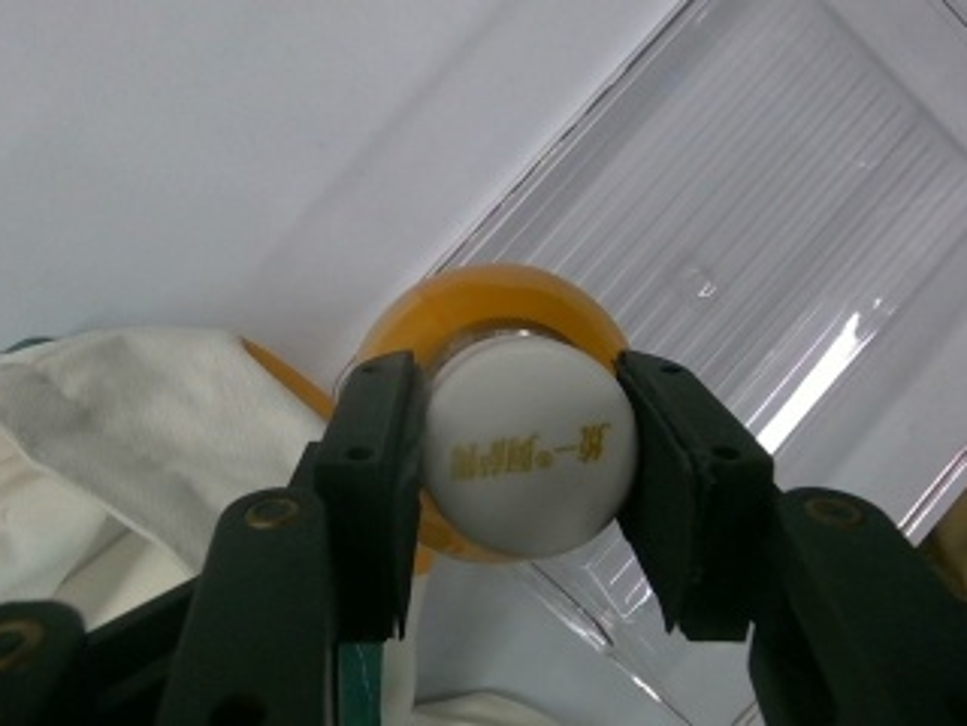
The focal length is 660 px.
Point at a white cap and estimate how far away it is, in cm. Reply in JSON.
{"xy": [530, 418], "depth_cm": 8.8}
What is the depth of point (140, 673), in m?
0.063
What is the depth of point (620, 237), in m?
0.260
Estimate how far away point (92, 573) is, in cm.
23.8
